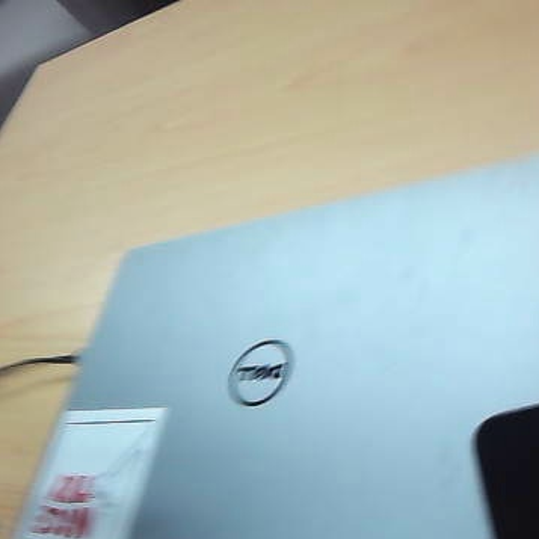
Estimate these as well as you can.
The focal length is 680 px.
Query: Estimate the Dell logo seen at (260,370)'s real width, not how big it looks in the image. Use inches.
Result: 1.6 inches or so.
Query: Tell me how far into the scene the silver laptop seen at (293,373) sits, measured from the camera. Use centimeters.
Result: It's roughly 35.6 centimeters from the lens.
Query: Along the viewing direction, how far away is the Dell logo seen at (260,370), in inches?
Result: 14.6 inches, roughly.
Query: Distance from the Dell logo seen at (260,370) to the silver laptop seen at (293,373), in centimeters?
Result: Roughly 2.3 centimeters in a straight line.
